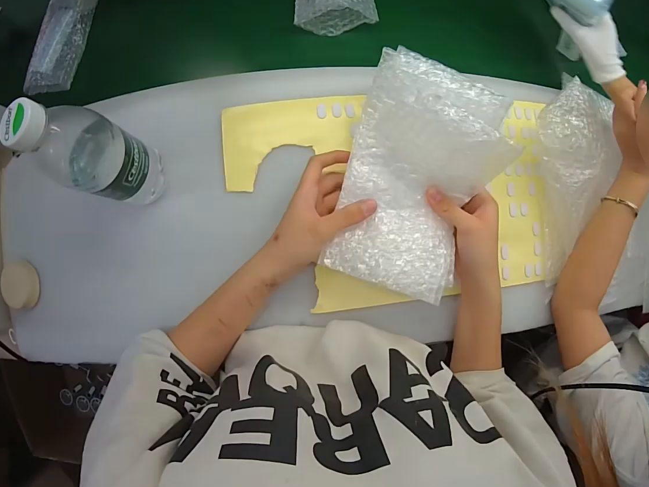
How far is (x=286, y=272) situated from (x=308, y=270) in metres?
0.06

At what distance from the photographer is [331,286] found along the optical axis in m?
0.38

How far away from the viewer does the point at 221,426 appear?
0.21 m

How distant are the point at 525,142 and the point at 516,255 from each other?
148 millimetres

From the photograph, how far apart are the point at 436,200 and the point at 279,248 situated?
6.10 inches

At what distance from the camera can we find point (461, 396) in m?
0.27

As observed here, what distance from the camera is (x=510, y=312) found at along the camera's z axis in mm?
402

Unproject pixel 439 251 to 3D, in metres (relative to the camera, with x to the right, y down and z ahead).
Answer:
(0.104, 0.006, 0.314)

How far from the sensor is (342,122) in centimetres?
38.6

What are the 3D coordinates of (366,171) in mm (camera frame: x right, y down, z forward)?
(38, -66, 325)

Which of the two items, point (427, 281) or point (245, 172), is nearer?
point (427, 281)

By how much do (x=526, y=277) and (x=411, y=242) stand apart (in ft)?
0.65

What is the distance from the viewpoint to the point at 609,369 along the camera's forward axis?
28.7 cm

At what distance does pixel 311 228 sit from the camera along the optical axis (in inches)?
12.57

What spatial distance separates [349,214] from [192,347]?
7.65 inches

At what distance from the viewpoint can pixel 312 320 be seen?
0.38 meters

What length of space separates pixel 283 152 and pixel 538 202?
0.32m

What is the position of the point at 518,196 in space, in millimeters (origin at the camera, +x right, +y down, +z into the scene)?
(238, -61, 396)

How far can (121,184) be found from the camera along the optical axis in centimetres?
26.9
